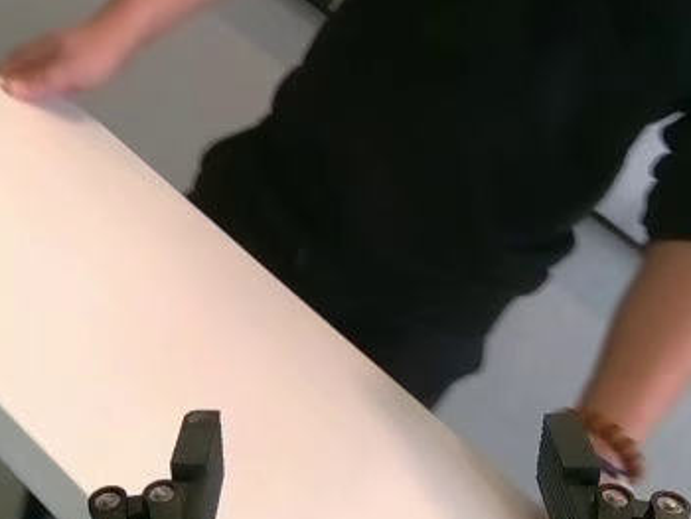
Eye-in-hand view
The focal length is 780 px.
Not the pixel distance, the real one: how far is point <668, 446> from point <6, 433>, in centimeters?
About 120.6 centimeters apart.
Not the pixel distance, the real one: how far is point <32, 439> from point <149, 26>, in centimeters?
About 46.8 centimeters apart.
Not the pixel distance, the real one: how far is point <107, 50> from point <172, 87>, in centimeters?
About 85.3 centimeters apart.
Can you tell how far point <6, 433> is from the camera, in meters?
0.294 meters.
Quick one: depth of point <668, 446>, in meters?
Point <668, 446> sits about 1.282 meters away.
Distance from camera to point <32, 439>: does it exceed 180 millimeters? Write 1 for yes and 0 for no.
1
